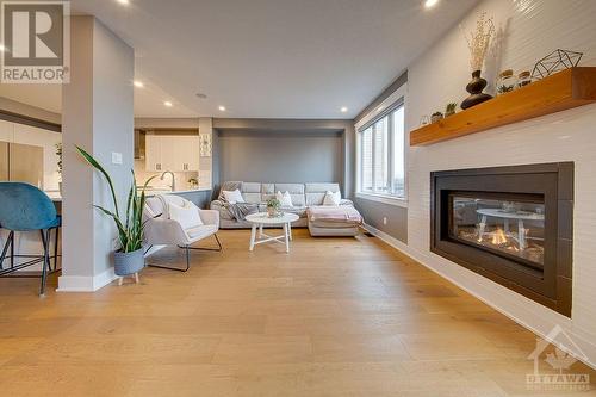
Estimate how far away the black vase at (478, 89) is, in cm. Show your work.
Edges: (461, 108), (492, 95)
True span: about 26.7 cm
Span in the image = sqrt((492 - 461)^2 + (108 - 95)^2) = 34 px
Focal length: about 250 px
Distance from the camera = focal length * true span / span in the image = 250 * 26.7 / 34 = 196.3 cm
